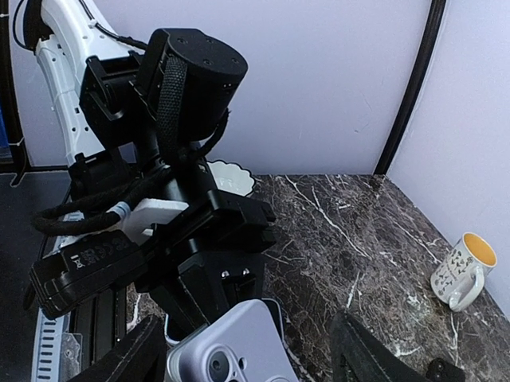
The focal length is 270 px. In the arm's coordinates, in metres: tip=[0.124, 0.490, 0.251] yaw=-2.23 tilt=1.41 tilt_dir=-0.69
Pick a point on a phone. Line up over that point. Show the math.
Phone: at (240, 349)
Going straight down, the gripper lands at: (235, 359)
Error right in the image ≈ 0.003 m
Error up in the image ≈ 0.007 m
Image right, in the arm's axes = (cos(yaw), sin(yaw)) = (cos(-2.23), sin(-2.23)) = (-0.612, -0.790)
Image up, in the arm's axes = (-sin(yaw), cos(yaw)) = (0.790, -0.612)
Move = error right × image right + error up × image up = 0.003 × (-0.612, -0.790) + 0.007 × (0.790, -0.612) = (0.004, -0.007) m
New position = tip + move = (0.124, 0.490) + (0.004, -0.007) = (0.128, 0.483) m
Length of the move = √(0.004² + (-0.007)²) = 0.008 m
Lined up to begin with (within 0.02 m)? 0.008 < 0.02, so yes
